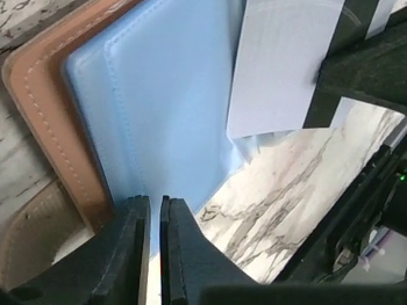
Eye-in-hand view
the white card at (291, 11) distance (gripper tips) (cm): 8.1
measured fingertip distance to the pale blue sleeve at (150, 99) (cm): 3.8
